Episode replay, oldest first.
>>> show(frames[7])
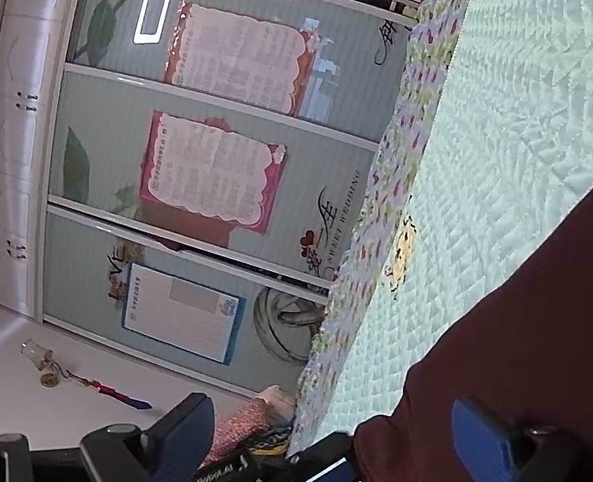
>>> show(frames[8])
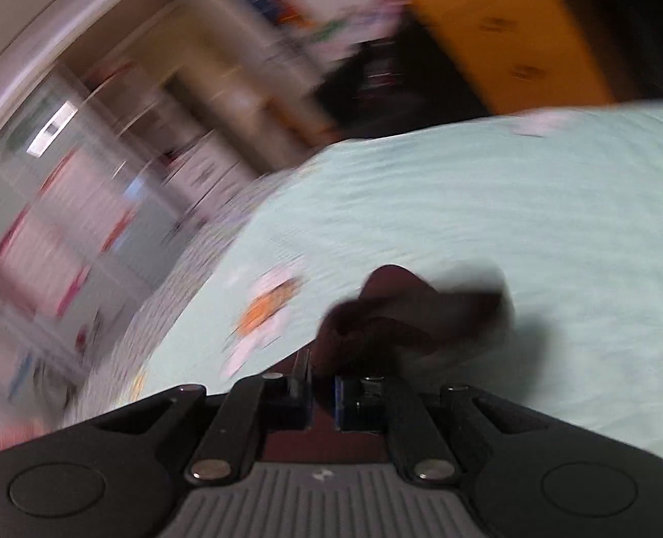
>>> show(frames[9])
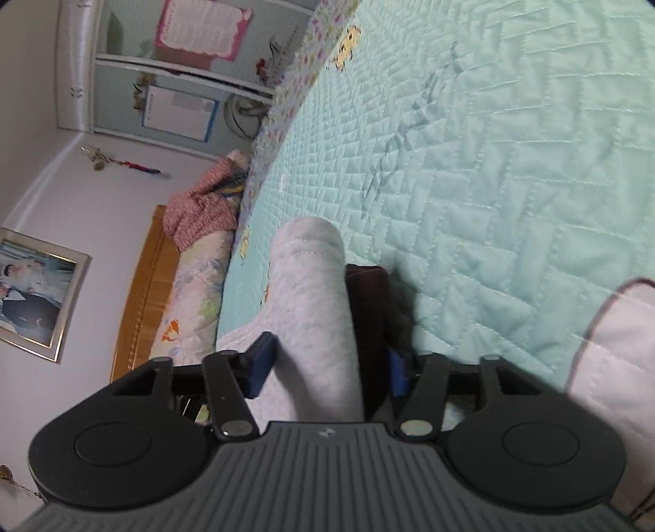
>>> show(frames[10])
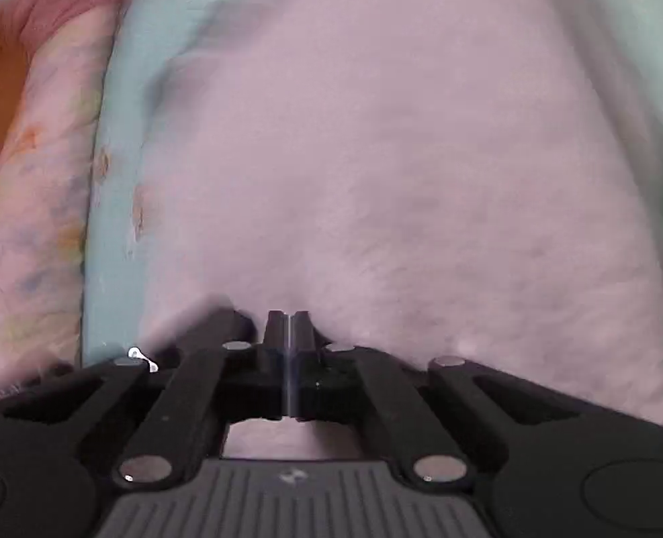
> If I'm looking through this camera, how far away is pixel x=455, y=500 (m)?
About 0.06 m
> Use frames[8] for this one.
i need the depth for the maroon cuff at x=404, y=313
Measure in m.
About 0.12 m
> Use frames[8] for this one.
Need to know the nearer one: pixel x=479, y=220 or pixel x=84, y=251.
Pixel x=479, y=220
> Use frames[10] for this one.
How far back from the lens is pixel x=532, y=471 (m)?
About 0.06 m
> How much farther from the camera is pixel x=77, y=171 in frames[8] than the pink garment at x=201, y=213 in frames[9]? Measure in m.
0.65 m
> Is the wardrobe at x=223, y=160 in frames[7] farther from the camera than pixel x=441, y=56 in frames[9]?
Yep
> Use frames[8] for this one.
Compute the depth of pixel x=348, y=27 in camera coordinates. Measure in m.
About 1.57 m
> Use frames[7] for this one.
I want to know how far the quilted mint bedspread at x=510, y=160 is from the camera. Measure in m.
About 0.24 m
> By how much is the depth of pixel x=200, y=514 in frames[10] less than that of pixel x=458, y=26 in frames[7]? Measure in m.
0.52 m
